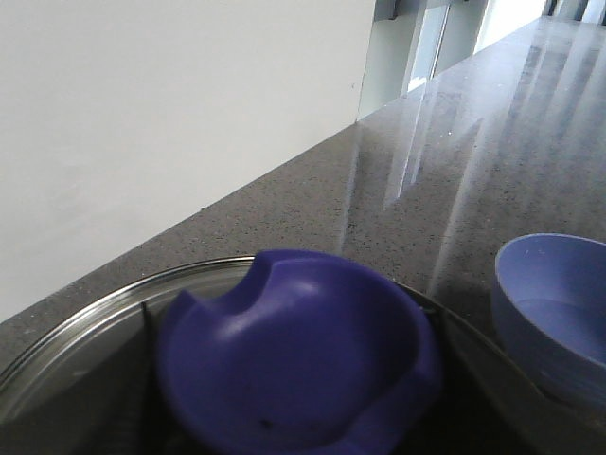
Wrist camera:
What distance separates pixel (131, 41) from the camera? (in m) 0.345 meters
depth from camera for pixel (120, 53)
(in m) 0.341 meters
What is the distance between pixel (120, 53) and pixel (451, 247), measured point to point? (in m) 0.345 meters
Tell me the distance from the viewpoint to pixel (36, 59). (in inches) 11.6 inches
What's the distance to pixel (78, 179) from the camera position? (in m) 0.348 meters
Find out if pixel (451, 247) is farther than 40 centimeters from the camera Yes
